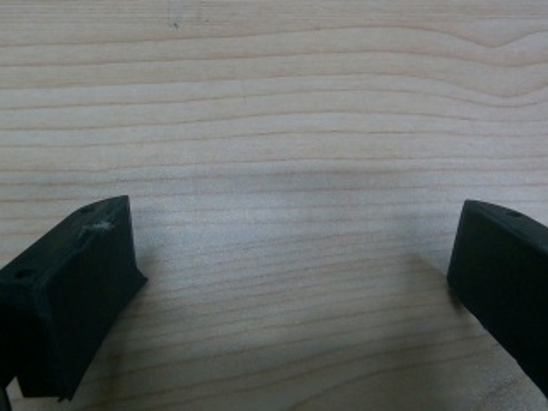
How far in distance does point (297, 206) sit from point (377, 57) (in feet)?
0.23

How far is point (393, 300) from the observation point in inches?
3.95

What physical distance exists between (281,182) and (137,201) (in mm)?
44

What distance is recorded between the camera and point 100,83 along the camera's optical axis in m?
0.13

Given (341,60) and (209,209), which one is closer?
(209,209)

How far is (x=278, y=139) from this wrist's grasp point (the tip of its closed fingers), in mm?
30

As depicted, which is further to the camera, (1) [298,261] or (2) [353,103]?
(2) [353,103]

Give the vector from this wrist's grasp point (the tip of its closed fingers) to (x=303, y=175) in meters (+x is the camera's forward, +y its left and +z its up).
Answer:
(0.003, -0.004, 0.017)

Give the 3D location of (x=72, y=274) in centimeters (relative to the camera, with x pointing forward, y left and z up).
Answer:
(6.3, 3.5, -1.2)

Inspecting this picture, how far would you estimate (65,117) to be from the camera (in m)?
0.12

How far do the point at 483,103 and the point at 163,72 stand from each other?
0.373ft

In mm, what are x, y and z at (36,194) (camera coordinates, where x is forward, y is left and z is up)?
(111, 73, 3)

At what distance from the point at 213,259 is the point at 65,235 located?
0.04 meters

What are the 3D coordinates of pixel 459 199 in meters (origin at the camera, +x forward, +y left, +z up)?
(0.114, -0.056, 0.002)

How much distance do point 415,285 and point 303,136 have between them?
0.06 meters

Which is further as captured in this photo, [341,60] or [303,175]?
[341,60]

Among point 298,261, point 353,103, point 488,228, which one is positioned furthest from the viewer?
point 353,103

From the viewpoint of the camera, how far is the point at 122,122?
12.3cm

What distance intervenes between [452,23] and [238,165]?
0.348 feet

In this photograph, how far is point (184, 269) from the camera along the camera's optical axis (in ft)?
0.34

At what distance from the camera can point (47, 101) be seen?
126 mm

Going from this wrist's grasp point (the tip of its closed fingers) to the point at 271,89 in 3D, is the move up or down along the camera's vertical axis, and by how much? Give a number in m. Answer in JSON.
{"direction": "up", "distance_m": 0.048}

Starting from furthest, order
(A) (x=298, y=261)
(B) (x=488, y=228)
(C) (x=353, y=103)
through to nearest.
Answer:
(C) (x=353, y=103), (A) (x=298, y=261), (B) (x=488, y=228)

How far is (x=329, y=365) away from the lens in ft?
0.30

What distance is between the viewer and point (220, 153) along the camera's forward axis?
11.9cm

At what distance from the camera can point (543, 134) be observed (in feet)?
0.41

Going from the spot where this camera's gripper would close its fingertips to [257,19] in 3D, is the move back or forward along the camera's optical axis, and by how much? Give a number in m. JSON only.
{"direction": "forward", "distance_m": 0.033}
